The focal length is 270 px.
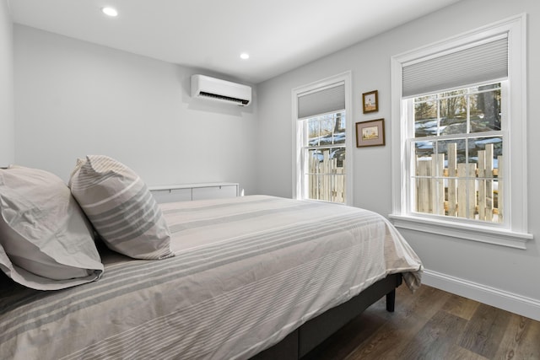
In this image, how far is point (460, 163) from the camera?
250 cm

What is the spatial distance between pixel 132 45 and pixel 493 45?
12.1 ft

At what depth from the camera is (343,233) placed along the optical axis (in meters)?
1.58

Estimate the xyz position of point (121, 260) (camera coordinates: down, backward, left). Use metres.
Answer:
(0.30, -1.00, 0.56)

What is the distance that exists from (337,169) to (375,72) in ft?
4.18

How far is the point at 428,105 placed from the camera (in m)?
2.71

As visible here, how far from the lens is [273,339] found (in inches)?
44.8

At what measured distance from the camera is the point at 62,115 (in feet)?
9.82

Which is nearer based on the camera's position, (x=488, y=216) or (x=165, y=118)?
(x=488, y=216)

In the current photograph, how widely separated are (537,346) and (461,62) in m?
2.23

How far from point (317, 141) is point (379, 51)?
4.51 feet

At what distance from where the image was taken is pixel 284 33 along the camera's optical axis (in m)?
2.93

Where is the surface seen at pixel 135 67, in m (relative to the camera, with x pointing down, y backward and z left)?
(-1.46, -3.45, 1.75)

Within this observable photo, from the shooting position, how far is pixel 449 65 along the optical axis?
97.5 inches

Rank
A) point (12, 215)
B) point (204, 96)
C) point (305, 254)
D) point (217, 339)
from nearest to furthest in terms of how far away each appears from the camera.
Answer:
point (12, 215) → point (217, 339) → point (305, 254) → point (204, 96)

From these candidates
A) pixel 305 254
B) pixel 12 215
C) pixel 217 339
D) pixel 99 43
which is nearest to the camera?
pixel 12 215

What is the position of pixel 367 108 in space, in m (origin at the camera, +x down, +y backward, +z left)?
(-0.83, -3.06, -1.12)

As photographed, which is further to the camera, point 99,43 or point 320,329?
point 99,43

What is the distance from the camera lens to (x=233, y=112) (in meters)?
4.39

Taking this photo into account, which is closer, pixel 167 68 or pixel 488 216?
pixel 488 216

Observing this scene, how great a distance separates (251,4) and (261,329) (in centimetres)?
260

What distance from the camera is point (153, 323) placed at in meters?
0.83

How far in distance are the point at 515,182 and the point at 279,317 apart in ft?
7.24
